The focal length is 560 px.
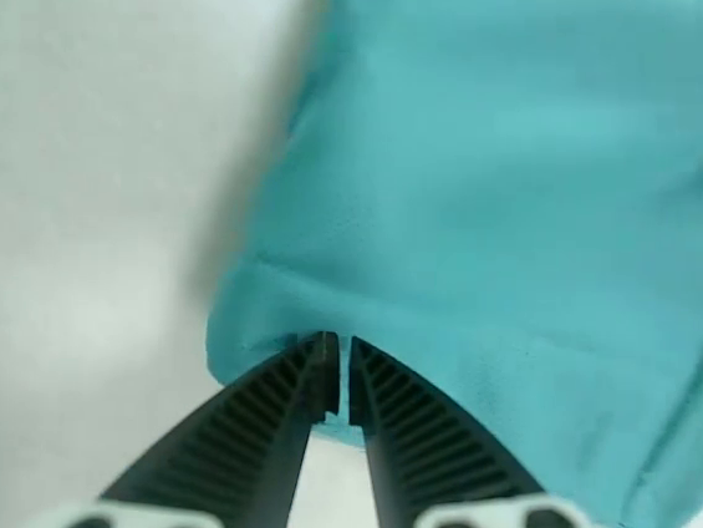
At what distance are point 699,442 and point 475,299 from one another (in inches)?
3.39

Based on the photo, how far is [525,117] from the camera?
0.464 feet

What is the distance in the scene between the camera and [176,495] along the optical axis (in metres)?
0.083

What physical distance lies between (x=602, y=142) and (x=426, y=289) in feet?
0.198

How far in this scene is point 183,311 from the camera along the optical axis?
0.512 feet

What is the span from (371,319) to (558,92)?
7.5cm

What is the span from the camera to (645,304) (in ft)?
0.518

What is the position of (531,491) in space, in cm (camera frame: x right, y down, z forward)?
(2.7, 3.4, 8.2)

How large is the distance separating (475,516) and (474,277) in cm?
8.1

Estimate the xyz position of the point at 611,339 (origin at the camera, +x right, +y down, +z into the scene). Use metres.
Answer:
(0.075, 0.022, 0.159)

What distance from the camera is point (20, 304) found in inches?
5.95

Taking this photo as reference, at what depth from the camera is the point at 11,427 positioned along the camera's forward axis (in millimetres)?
157

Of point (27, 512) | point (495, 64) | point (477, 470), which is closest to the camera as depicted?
point (477, 470)

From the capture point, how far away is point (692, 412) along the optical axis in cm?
16.6

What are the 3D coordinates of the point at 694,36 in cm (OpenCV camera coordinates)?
(8.9, -5.9, 14.3)

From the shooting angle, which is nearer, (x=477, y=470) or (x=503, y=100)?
(x=477, y=470)

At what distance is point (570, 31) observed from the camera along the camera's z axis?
0.452 feet

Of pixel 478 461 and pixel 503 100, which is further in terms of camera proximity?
pixel 503 100

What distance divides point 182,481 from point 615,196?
0.417 ft

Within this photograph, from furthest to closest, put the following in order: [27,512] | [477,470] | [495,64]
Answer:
1. [27,512]
2. [495,64]
3. [477,470]

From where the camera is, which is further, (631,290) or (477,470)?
(631,290)

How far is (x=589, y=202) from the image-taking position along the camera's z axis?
0.490 feet
